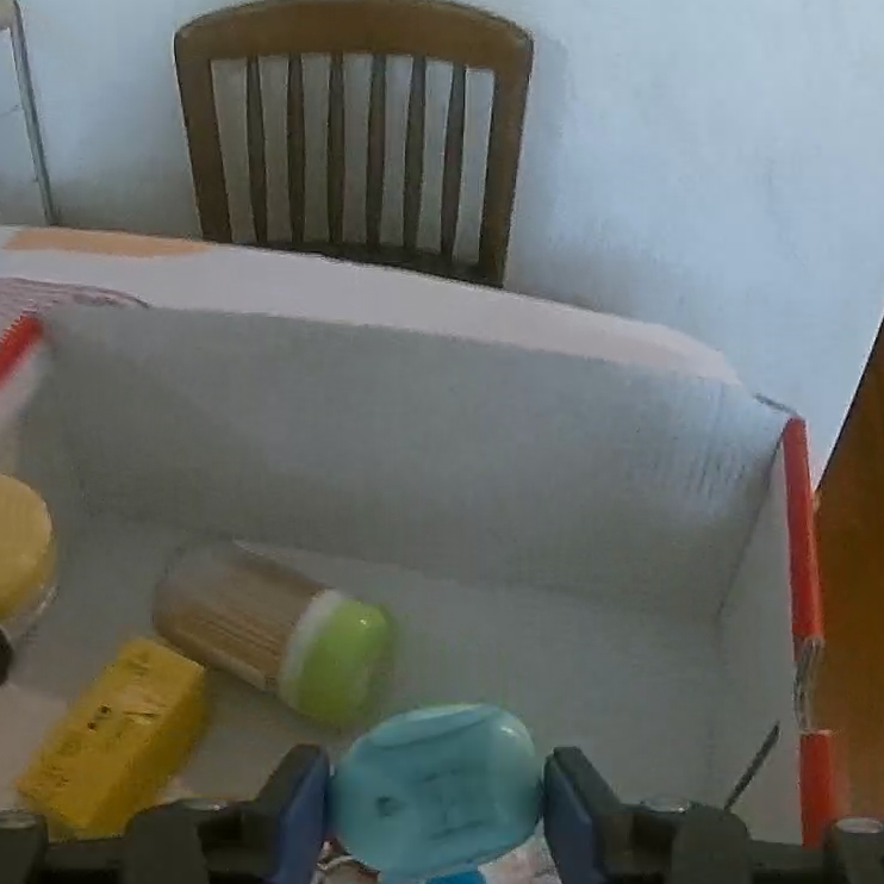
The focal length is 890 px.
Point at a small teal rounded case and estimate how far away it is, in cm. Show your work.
Position in the image: (435, 801)
Edges: (412, 709), (461, 872)
Apparent size = √((461 − 412)² + (872 − 709)²) = 170 px
Real size ≈ 2.7 cm
Depth = focal length × real size ÷ apparent size = 890 × 2.7 ÷ 170 = 14.1 cm
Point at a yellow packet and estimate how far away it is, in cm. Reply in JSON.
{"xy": [113, 735], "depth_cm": 26.7}
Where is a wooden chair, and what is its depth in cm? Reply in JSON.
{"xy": [352, 128], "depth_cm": 107.3}
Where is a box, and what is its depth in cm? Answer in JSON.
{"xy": [411, 414], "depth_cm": 30.4}
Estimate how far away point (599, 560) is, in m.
0.332
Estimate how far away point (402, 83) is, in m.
1.023
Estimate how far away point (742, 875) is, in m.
0.080
